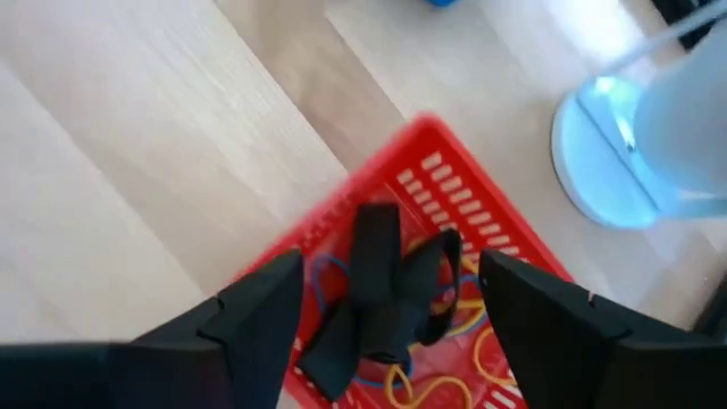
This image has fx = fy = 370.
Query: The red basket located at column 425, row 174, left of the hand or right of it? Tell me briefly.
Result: right
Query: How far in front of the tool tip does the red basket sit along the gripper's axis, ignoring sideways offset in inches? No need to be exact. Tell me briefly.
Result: 3 in or so.
